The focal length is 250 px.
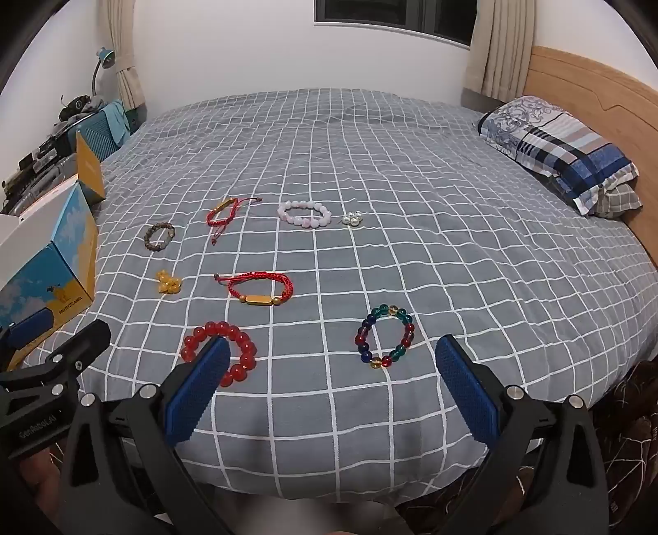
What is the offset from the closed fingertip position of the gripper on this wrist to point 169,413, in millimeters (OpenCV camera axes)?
(-51, 7, -75)

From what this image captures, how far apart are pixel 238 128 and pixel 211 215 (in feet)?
1.976

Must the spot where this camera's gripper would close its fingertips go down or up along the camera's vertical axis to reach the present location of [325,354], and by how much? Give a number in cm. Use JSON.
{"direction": "down", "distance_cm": 3.9}

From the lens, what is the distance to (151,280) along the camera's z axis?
276mm

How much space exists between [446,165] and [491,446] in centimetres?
63.7

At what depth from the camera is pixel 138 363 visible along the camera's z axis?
0.189 m

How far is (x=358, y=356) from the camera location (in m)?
0.216

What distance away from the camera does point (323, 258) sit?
31.0 centimetres

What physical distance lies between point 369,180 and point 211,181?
318 mm

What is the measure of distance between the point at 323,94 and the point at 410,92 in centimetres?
46.1

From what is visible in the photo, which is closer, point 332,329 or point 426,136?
point 332,329

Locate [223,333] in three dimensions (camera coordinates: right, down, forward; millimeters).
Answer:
(-110, 64, 227)

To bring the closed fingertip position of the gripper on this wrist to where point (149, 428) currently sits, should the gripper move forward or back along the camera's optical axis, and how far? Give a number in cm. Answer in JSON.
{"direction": "back", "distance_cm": 8.5}

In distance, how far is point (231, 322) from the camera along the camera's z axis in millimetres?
239

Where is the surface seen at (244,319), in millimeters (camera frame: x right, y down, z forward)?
(-92, 52, 242)

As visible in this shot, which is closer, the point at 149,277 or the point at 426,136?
the point at 149,277

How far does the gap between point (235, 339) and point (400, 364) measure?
0.155 meters

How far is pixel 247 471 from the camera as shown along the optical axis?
143 millimetres

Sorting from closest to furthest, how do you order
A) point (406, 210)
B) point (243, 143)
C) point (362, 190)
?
point (406, 210) → point (362, 190) → point (243, 143)

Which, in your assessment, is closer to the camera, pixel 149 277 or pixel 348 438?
pixel 348 438

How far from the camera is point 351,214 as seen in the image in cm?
36.3

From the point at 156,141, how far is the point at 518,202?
4.113 ft

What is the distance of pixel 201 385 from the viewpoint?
0.077 metres

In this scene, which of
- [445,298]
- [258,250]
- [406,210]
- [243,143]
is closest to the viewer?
[445,298]

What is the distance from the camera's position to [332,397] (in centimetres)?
18.5

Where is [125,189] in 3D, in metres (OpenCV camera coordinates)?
(-0.543, -0.202, 0.465)

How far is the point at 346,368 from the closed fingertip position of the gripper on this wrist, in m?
0.092
